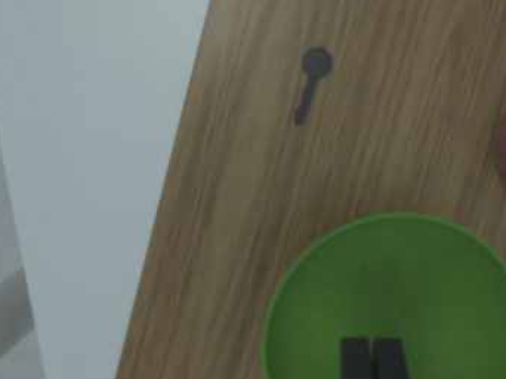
In this camera frame, the fingers aim at the key once they move up.
Judging by the wrist camera, the tool tip reaches alignment with point [34, 91] by moving up.
The gap from the gripper tips to the bowl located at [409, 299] is around 218 millimetres.
